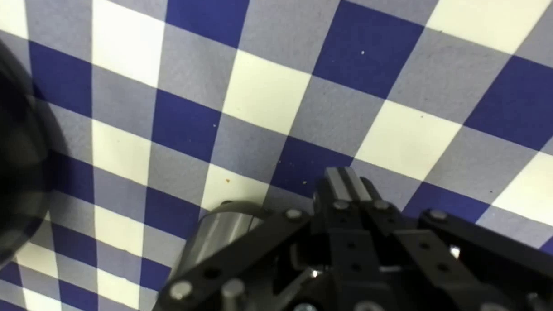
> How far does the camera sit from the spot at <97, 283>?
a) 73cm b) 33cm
b
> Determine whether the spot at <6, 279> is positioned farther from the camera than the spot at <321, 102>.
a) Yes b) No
a
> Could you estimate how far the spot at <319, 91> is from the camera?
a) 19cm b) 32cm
a
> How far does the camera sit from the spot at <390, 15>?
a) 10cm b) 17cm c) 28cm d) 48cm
b
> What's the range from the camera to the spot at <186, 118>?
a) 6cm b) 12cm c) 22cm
c
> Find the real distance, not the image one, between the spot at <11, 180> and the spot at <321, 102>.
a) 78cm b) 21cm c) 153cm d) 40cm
b
